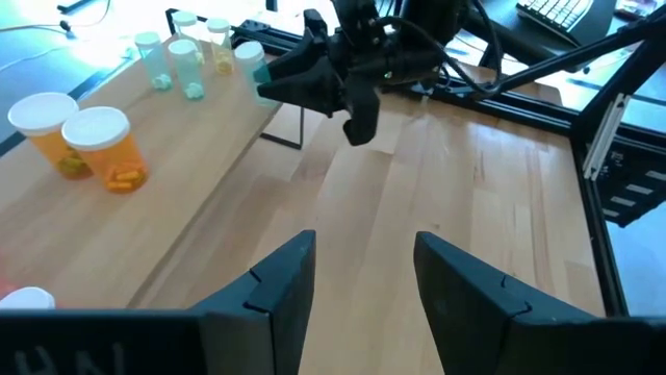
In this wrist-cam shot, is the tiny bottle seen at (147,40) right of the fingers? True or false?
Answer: false
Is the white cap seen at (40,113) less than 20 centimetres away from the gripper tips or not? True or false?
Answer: false
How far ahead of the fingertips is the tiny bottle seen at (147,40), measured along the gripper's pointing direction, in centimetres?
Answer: 28.3
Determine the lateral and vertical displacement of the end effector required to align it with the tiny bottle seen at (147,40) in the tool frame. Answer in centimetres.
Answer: left by 20.7, then up by 8.5
